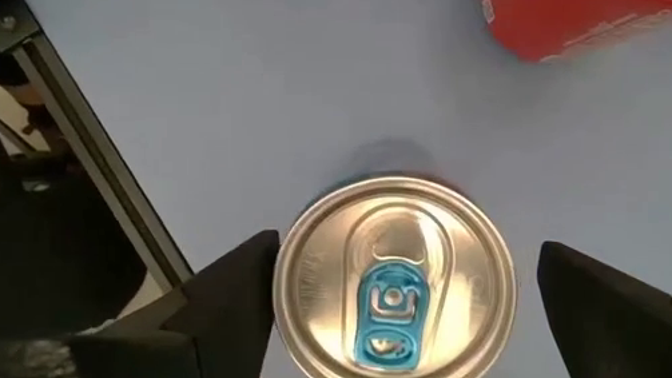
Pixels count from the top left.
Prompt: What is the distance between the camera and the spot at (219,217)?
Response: 0.242 m

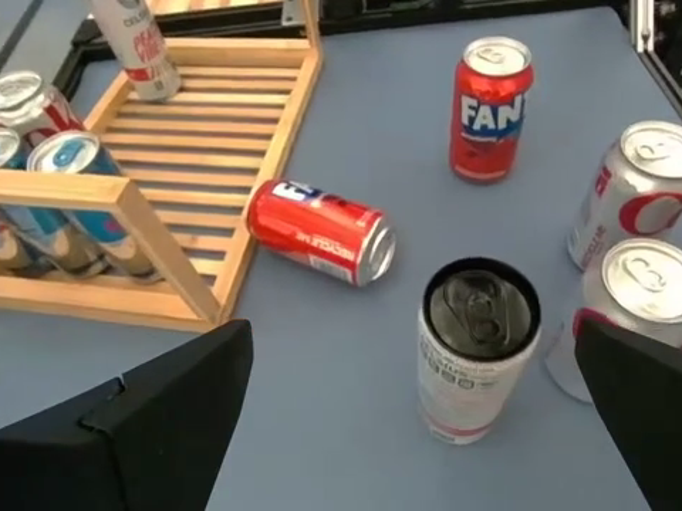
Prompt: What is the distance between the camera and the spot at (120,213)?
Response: 0.268 m

